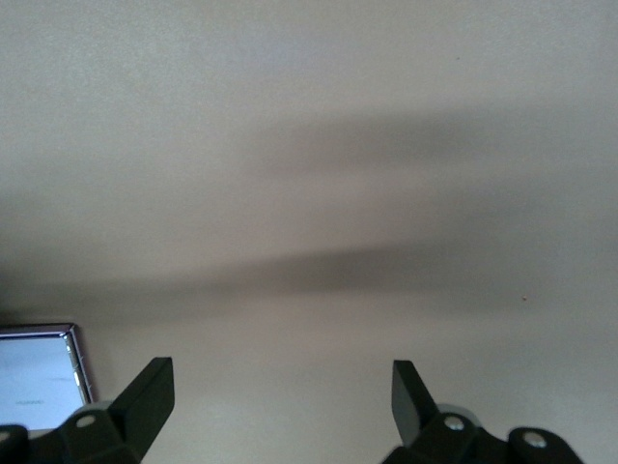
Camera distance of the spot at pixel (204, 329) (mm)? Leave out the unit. 281
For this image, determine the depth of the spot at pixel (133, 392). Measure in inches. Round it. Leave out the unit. 5
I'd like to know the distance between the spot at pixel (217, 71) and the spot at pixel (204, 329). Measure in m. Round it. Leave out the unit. 0.18
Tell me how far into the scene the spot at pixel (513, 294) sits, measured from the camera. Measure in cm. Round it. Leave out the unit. 28
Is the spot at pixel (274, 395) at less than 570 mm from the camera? yep
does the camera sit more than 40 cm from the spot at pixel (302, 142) nope
